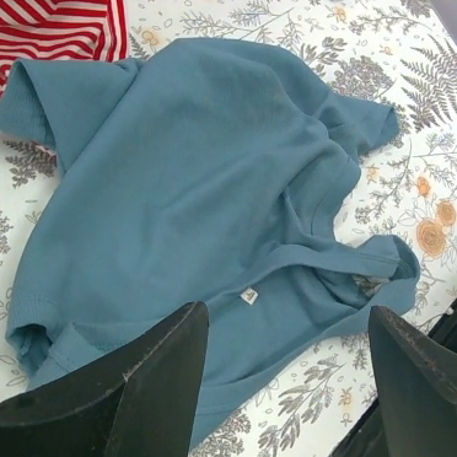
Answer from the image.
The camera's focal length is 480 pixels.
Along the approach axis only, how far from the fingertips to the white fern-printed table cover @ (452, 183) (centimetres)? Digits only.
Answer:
32.1
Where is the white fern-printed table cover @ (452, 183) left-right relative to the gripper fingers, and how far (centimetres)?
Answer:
right: 17.8
